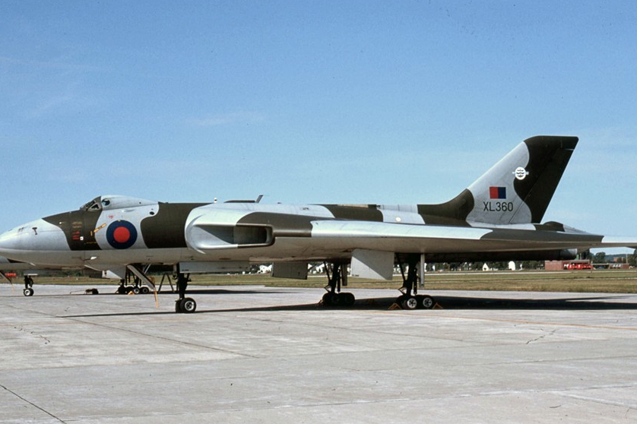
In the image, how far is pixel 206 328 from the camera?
48.1 feet

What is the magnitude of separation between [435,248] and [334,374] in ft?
38.1

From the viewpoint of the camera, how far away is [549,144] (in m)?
22.0

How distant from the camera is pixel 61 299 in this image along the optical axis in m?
32.6

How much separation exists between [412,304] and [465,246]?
2100mm

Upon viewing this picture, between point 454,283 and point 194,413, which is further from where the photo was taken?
point 454,283

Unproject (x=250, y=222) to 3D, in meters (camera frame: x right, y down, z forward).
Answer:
(-1.69, 0.26, 19.13)

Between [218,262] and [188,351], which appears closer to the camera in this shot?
[188,351]

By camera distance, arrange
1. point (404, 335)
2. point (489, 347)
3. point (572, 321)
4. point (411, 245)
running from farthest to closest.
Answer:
1. point (411, 245)
2. point (572, 321)
3. point (404, 335)
4. point (489, 347)

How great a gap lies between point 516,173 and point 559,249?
2.67m

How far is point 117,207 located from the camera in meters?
19.7

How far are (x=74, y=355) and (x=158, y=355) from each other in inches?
48.6

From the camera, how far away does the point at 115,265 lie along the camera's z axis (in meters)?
20.5

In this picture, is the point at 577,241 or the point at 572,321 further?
the point at 577,241

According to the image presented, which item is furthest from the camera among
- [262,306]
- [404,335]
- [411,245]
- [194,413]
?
[262,306]

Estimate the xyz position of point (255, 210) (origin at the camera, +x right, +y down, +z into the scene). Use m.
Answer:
(-1.65, -0.03, 20.06)

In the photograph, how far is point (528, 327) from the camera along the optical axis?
13.6m

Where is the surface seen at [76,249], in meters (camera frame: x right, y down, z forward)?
(-6.12, 0.95, 19.33)

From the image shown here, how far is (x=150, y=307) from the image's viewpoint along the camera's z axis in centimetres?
2419

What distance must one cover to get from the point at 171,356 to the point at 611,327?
7.75m

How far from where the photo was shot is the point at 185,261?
1991cm

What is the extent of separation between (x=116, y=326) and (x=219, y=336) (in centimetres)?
375

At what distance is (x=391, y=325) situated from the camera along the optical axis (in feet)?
48.0
